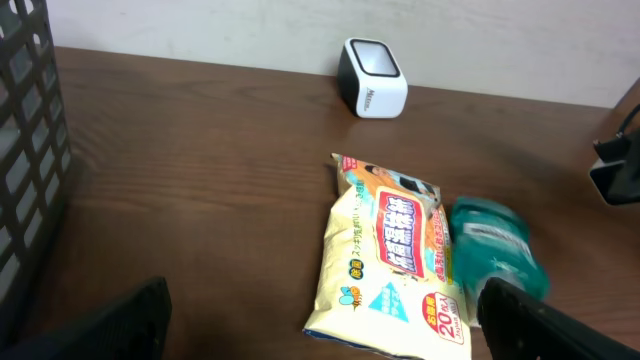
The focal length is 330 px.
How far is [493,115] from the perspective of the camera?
2.099 ft

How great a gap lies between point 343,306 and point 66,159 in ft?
0.801

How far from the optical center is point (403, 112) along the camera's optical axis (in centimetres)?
56.0

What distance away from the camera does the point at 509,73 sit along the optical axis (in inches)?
27.63

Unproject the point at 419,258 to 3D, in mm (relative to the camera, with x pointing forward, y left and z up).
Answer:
(275, -83, -66)

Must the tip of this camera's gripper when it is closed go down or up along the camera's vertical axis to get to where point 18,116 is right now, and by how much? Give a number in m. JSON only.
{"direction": "up", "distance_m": 0.069}

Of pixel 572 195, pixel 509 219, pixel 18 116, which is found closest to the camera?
pixel 18 116

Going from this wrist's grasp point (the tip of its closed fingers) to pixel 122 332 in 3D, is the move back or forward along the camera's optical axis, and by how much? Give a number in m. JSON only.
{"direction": "back", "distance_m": 0.022}

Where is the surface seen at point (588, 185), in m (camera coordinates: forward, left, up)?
(0.506, -0.420, -0.007)

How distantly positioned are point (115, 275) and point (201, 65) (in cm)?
39.6

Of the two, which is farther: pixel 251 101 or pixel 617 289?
pixel 251 101

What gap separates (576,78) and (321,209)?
0.775m

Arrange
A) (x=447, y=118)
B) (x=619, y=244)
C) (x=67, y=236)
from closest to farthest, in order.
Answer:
(x=67, y=236)
(x=619, y=244)
(x=447, y=118)

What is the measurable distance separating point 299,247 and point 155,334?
0.691 feet

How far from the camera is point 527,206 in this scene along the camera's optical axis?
427 mm

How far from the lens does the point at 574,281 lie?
340 mm

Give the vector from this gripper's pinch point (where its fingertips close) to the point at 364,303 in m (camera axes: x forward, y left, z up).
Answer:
(0.134, -0.031, -0.053)

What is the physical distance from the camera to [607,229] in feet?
1.400

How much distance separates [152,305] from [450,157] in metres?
0.465

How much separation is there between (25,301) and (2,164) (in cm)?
10.3

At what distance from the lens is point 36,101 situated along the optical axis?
0.646 feet

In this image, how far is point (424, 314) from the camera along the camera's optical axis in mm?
241

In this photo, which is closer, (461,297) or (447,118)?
(461,297)

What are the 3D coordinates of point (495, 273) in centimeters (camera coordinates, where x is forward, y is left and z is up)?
(25.2, -13.6, -7.2)

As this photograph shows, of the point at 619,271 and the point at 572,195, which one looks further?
the point at 572,195

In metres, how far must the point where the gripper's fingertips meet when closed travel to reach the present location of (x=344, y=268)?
0.157

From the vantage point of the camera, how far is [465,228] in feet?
0.972
